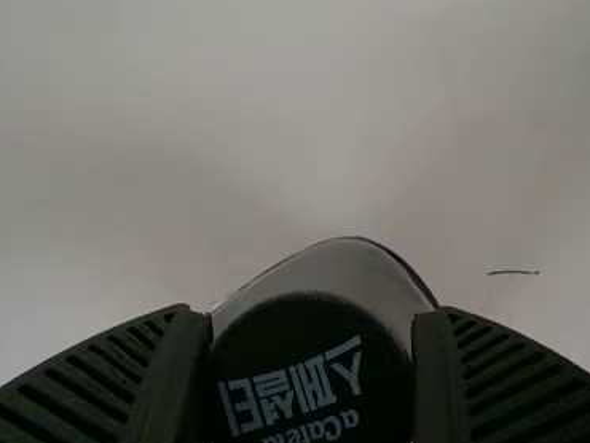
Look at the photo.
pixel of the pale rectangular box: No pale rectangular box visible.
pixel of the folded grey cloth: Can't see any folded grey cloth.
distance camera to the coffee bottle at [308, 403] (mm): 109
